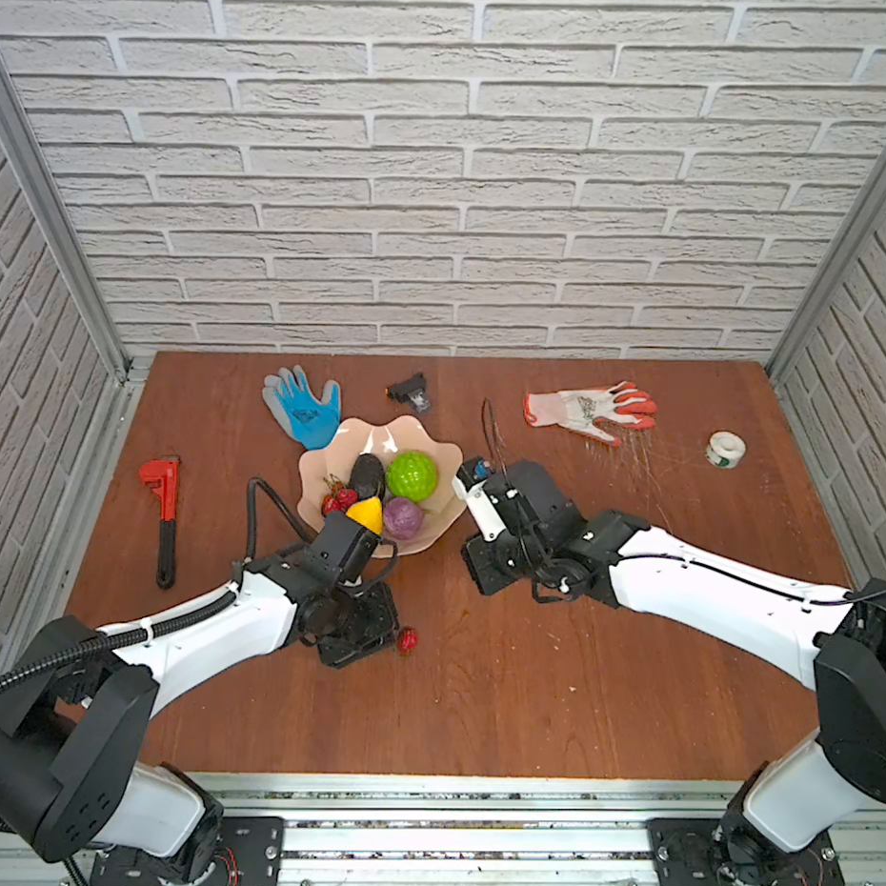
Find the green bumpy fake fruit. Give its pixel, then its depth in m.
(412, 476), 0.994 m
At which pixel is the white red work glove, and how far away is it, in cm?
(593, 412), 117.7 cm
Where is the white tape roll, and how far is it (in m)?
(726, 449), 1.105 m
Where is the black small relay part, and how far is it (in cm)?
(413, 391), 118.7 cm
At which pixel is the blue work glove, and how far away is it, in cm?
(311, 422), 114.4 cm
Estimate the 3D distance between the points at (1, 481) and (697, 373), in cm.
113.6
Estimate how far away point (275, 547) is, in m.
0.721
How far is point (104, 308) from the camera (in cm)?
116.8
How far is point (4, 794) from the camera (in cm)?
43.5
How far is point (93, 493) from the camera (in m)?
1.082
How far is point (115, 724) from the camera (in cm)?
43.4
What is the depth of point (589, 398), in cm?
119.7
